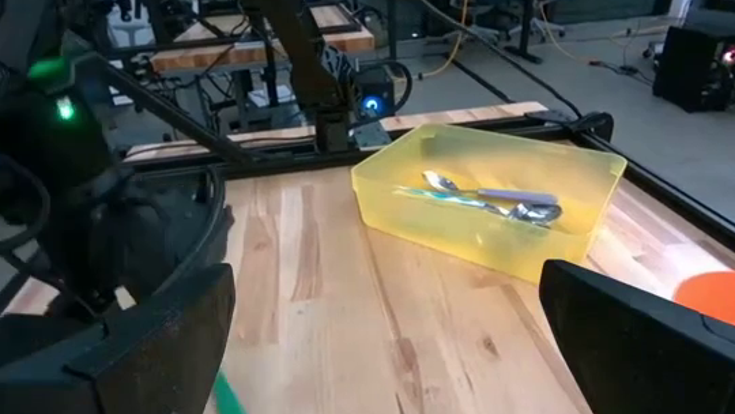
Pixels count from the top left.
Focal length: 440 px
(1) Say which is more distant from the camera: point (477,320) or point (208,203).
Solution: point (477,320)
(2) How far into the scene is point (536,51), counting from the camera?
Solution: about 4.77 meters
(3) Does point (644,134) sit beyond the 1 meter mark from the camera?
Solution: yep
(4) Let me know the depth of point (296,146).
Solution: about 0.70 meters
(5) Depth estimate for point (619,110), please.
Solution: about 3.14 meters
(6) how far away is point (274,331) from the camera in this shot
Solution: about 0.39 meters
